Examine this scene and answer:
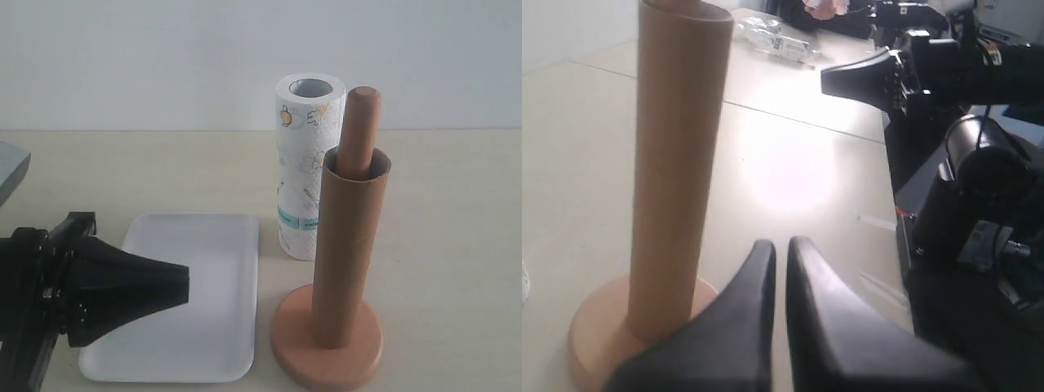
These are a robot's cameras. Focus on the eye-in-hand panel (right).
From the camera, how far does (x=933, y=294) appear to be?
1.366 ft

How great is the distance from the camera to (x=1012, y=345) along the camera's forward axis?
37.6 cm

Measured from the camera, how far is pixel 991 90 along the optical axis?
14.96 inches

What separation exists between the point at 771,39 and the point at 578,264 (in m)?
0.976

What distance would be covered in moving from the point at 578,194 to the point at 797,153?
1.111ft

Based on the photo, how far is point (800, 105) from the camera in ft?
2.886

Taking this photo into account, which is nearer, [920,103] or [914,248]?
[920,103]

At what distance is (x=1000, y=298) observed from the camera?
0.426 meters

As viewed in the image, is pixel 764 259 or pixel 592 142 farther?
pixel 592 142

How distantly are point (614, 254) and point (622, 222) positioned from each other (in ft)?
0.169

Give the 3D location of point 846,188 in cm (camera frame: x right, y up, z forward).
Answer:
(9.8, -1.6, 60.5)

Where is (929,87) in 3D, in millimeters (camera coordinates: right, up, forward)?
(136, 83, 371)

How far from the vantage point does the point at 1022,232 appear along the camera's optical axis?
0.459 meters

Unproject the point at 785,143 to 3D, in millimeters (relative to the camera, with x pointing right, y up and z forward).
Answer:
(8, 59, 700)

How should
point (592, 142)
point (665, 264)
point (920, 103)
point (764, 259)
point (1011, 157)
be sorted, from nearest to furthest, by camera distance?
point (764, 259), point (665, 264), point (920, 103), point (1011, 157), point (592, 142)

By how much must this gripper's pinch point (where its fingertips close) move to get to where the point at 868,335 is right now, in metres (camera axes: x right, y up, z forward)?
(0.013, 0.006, -0.052)

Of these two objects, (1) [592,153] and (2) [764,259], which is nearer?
(2) [764,259]

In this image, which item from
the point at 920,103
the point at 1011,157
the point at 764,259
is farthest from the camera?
the point at 1011,157

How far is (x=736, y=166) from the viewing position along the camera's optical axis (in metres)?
0.602

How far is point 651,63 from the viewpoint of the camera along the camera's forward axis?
0.684 ft

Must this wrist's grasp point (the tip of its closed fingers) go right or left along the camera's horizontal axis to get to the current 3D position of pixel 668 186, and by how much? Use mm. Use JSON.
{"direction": "left", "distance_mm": 69}

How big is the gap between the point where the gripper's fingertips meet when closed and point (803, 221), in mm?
395

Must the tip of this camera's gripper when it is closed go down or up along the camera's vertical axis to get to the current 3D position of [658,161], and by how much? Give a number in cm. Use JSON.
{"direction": "up", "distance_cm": 4.1}

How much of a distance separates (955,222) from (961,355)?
13.8 cm

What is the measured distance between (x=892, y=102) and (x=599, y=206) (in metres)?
0.342

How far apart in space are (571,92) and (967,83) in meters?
0.643

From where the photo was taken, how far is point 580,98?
702 millimetres
